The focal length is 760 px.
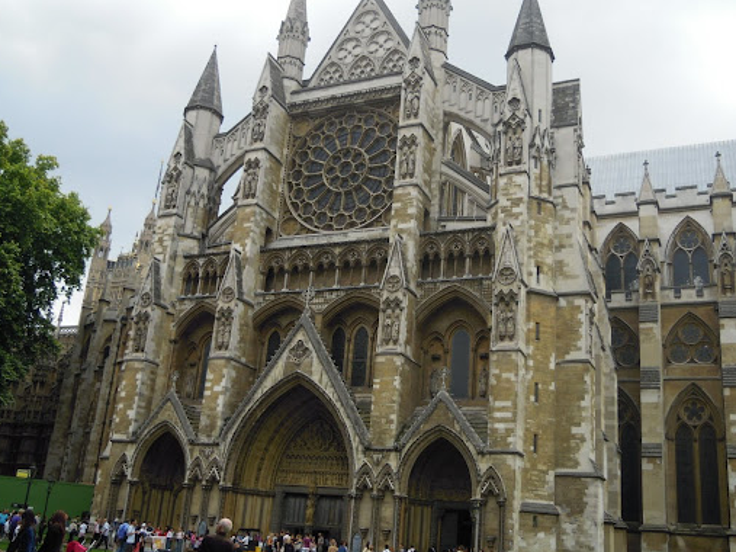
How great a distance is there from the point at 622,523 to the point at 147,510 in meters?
18.6

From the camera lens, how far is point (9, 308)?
92.8 ft

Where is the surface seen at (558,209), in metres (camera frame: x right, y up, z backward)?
(7.03, 2.44, -28.25)

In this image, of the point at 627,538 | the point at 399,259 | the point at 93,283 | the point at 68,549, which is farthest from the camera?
the point at 93,283

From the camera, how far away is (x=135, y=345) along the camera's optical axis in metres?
31.5

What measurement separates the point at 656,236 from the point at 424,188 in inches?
615

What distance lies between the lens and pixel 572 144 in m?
28.9

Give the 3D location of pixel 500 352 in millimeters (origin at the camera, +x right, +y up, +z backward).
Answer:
(4345, -2506, -25013)

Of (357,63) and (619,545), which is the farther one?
(357,63)

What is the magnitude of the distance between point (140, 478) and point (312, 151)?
1535cm

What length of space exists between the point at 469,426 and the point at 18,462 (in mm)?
32852

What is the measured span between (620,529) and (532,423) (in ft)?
27.9

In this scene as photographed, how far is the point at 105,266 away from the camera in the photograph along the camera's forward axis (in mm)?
68848

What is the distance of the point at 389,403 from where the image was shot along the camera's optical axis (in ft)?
84.9

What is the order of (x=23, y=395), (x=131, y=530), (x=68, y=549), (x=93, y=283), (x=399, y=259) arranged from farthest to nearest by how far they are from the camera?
(x=93, y=283), (x=23, y=395), (x=399, y=259), (x=131, y=530), (x=68, y=549)

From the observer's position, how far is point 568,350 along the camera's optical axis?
85.7 ft

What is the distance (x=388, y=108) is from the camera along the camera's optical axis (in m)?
32.6

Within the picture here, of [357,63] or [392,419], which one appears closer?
[392,419]

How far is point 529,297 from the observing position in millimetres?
26313

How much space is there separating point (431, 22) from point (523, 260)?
41.8ft

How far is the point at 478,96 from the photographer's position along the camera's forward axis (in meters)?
31.3

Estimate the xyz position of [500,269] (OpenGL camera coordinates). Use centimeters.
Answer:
(449, 22, -2593)

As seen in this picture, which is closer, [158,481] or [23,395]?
[158,481]
